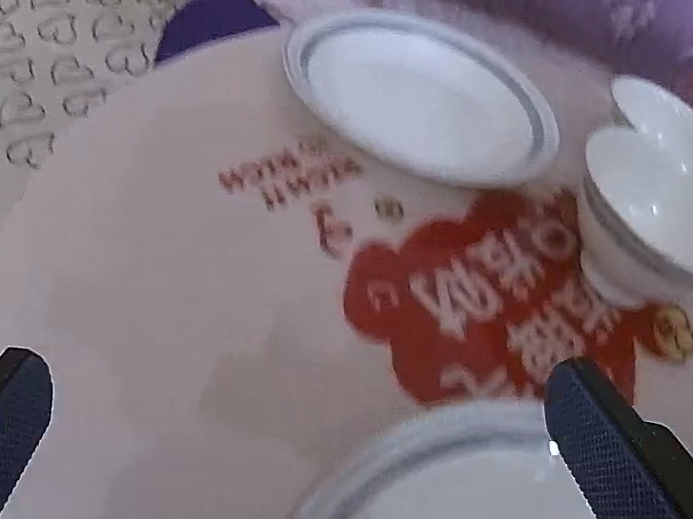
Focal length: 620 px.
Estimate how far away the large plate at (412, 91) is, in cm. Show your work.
Physical size ≈ 20.4 cm
Opposite edges: (290, 34), (552, 157)
Apparent size = sqrt((552 - 290)^2 + (157 - 34)^2) = 289 px
Depth = focal length * physical size / apparent size = 620 * 20.4 / 289 = 43.8 cm
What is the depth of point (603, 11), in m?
0.654
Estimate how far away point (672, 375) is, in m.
0.281
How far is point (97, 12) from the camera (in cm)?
116.7
